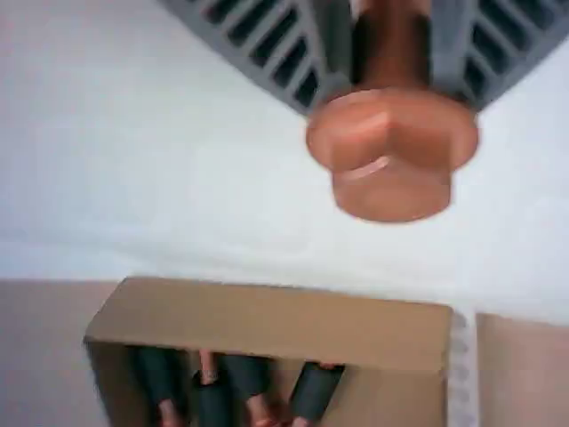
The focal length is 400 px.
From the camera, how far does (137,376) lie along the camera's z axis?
0.815 feet

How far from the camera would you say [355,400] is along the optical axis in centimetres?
25.9

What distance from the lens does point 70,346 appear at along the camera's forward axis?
260 mm

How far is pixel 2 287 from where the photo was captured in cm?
25.7

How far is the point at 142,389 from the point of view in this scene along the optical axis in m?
0.249

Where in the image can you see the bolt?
(391, 147)

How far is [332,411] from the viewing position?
0.260 metres

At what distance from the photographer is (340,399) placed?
0.261 m

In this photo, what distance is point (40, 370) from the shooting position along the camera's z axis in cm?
25.9
